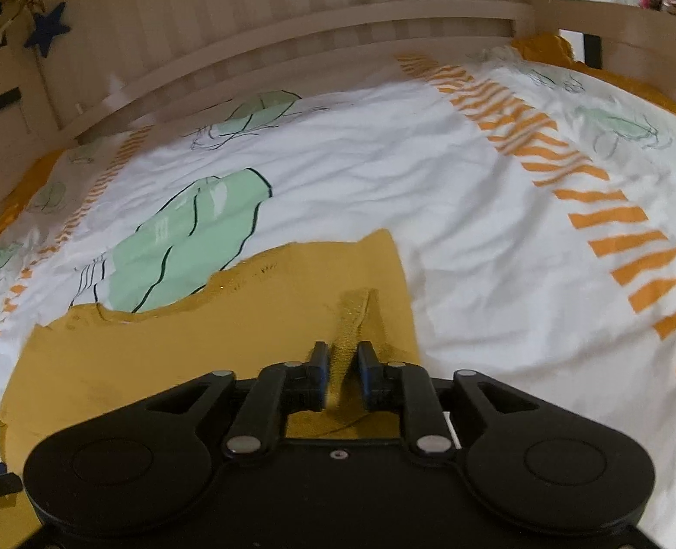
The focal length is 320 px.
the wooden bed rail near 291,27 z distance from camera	74cm.
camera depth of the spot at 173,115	85cm.
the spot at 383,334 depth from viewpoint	15cm.
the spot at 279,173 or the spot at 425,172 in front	The spot at 425,172.
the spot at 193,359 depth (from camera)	18cm.
